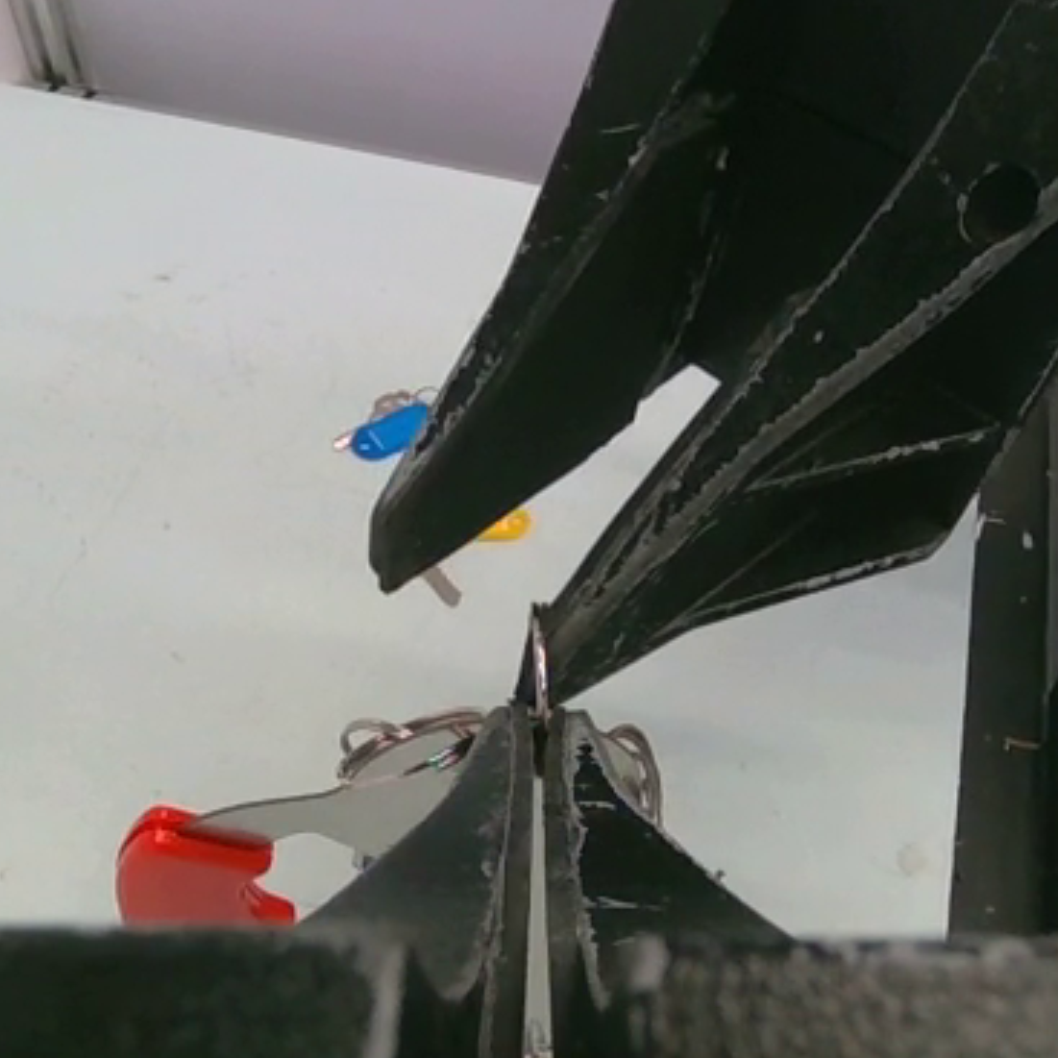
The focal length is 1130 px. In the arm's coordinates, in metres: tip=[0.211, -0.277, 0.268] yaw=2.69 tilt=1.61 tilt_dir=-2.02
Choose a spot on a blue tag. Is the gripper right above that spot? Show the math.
Blue tag: pixel (384, 430)
Spot straight below the gripper: (538, 733)
Offset right in the image ≈ -0.077 m
Offset up in the image ≈ 0.354 m
Image right, in the arm's axes = (cos(yaw), sin(yaw)) = (cos(2.69), sin(2.69)) = (-0.900, 0.436)
Image up, in the arm's axes = (-sin(yaw), cos(yaw)) = (-0.436, -0.900)
Move = offset right × image right + offset up × image up = -0.077 × (-0.900, 0.436) + 0.354 × (-0.436, -0.900) = (-0.085, -0.352) m
New position = tip + move = (0.211, -0.277) + (-0.085, -0.352) = (0.126, -0.629) m
Distance to move = √((-0.085)² + (-0.352)²) = 0.362 m
Lined up (within 0.02 m)? 0.362 ≥ 0.02, so no
